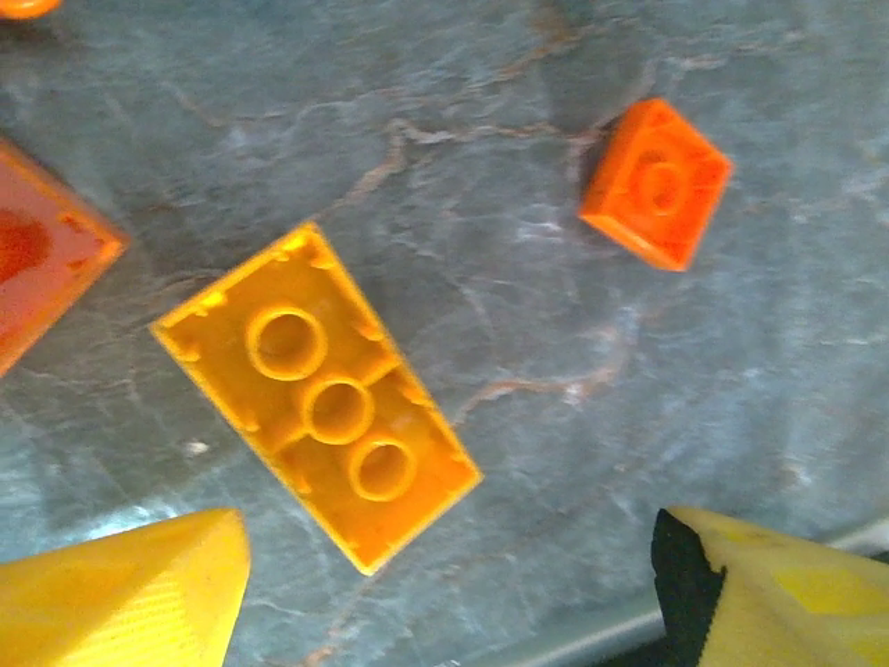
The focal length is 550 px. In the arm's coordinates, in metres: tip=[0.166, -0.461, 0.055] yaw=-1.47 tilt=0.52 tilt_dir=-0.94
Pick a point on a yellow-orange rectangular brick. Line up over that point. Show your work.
Yellow-orange rectangular brick: pixel (320, 396)
Going straight down, the gripper lands at: (398, 484)
Offset right in the picture ≈ -0.013 m
Offset up in the picture ≈ 0.018 m
Picture right, in the arm's axes = (cos(yaw), sin(yaw)) = (cos(-1.47), sin(-1.47)) = (0.101, -0.995)
Picture up, in the arm's axes = (-sin(yaw), cos(yaw)) = (0.995, 0.101)
Move = offset right × picture right + offset up × picture up = -0.013 × (0.101, -0.995) + 0.018 × (0.995, 0.101) = (0.017, 0.015) m
Target = tip + move = (0.166, -0.461) + (0.017, 0.015) = (0.183, -0.446) m
Length of the move = √(0.017² + 0.015²) = 0.023 m
Lined up to begin with (within 0.02 m)? 0.023 ≥ 0.02, so no
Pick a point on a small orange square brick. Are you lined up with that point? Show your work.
Small orange square brick: pixel (656, 181)
Going straight down, the gripper lands at: (398, 484)
Offset right in the picture ≈ 0.076 m
Offset up in the picture ≈ 0.063 m
Picture right, in the arm's axes = (cos(yaw), sin(yaw)) = (cos(-1.47), sin(-1.47)) = (0.101, -0.995)
Picture up, in the arm's axes = (-sin(yaw), cos(yaw)) = (0.995, 0.101)
Move = offset right × picture right + offset up × picture up = 0.076 × (0.101, -0.995) + 0.063 × (0.995, 0.101) = (0.070, -0.069) m
Target = tip + move = (0.166, -0.461) + (0.070, -0.069) = (0.236, -0.530) m
Length of the move = √(0.070² + (-0.069)²) = 0.098 m
Lined up (within 0.02 m)? 0.098 ≥ 0.02, so no
